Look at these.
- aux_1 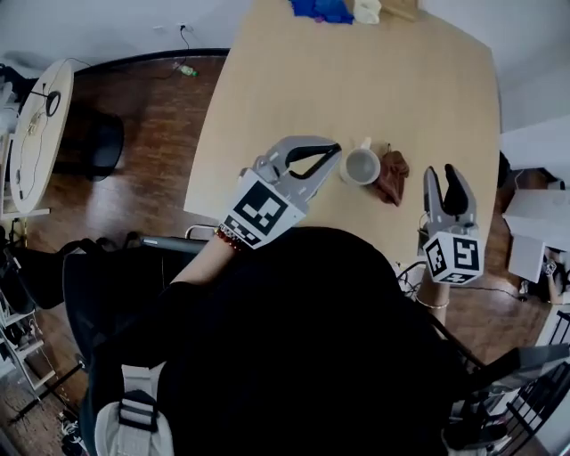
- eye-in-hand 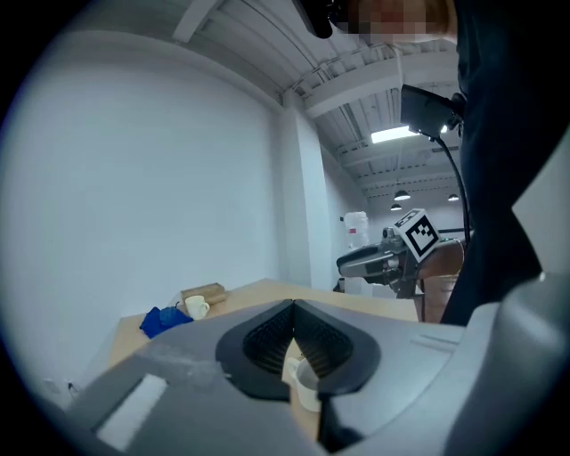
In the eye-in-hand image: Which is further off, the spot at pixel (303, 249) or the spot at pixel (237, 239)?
the spot at pixel (303, 249)
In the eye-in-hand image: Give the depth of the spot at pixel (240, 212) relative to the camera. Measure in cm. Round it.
~93 cm
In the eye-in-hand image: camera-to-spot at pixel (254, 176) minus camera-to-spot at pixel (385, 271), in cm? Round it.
~85 cm
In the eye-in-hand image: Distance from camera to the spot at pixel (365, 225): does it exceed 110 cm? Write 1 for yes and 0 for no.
1
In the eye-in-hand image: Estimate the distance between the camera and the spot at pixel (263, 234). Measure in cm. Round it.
~108 cm
